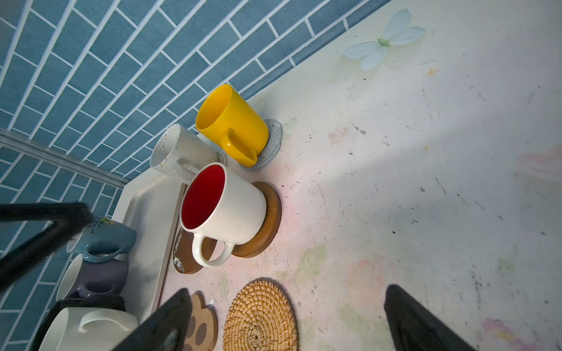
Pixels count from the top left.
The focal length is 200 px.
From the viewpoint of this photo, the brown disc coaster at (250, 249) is 27.5 cm away.
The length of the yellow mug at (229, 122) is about 12.2 cm.
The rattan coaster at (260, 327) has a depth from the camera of 23.1 cm.
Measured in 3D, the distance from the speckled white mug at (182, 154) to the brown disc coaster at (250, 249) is 20.2 cm.
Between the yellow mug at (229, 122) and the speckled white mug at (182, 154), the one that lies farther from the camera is the speckled white mug.
